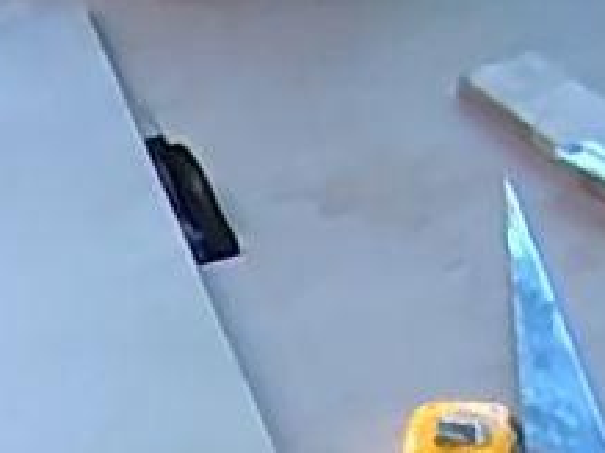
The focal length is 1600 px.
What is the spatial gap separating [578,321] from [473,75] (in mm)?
347

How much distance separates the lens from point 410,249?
1166mm

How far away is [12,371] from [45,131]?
298 mm

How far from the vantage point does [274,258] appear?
3.796 ft

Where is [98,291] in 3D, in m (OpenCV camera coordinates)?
(-0.138, 0.045, 1.114)

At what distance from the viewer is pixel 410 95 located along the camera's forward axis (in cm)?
136.6

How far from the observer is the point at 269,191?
1223 millimetres

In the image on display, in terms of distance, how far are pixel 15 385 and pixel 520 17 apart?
2.285ft

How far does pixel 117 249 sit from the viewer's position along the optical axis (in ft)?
3.803

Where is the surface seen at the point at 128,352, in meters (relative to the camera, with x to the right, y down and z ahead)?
(-0.112, 0.082, 1.058)

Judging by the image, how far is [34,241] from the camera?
115.9cm

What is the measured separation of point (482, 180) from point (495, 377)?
245 millimetres

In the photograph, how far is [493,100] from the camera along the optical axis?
133.5cm

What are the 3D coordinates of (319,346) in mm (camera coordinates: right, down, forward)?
(11, 81, 1077)

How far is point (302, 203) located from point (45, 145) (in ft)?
0.687

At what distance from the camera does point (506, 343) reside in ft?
3.492

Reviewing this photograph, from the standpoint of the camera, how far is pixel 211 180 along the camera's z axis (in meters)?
1.223
